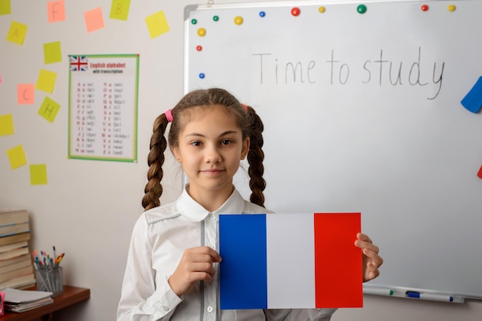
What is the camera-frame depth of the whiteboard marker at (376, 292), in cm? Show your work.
Edges: (363, 290), (393, 292)
Physical span across the line of sight: about 10.3 cm
Span in pixels = sqrt((393 - 363)^2 + (292 - 290)^2) = 30 px
Focal length: about 540 px
Depth = focal length * physical span / span in pixels = 540 * 10.3 / 30 = 185.4 cm
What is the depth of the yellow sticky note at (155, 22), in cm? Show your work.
Edges: (152, 13), (161, 35)
Physical span across the line of sight: about 9.1 cm
Span in pixels = sqrt((161 - 152)^2 + (35 - 13)^2) = 24 px
Depth = focal length * physical span / span in pixels = 540 * 9.1 / 24 = 204.8 cm
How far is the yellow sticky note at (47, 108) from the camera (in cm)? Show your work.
Edges: (53, 100), (44, 118)
Physical span across the line of sight: about 9.1 cm
Span in pixels = sqrt((53 - 44)^2 + (118 - 100)^2) = 20 px
Depth = focal length * physical span / span in pixels = 540 * 9.1 / 20 = 245.7 cm
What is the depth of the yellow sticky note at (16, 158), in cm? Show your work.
Edges: (13, 147), (19, 167)
Physical span across the line of sight: about 9.5 cm
Span in pixels = sqrt((19 - 13)^2 + (167 - 147)^2) = 21 px
Depth = focal length * physical span / span in pixels = 540 * 9.5 / 21 = 244.3 cm
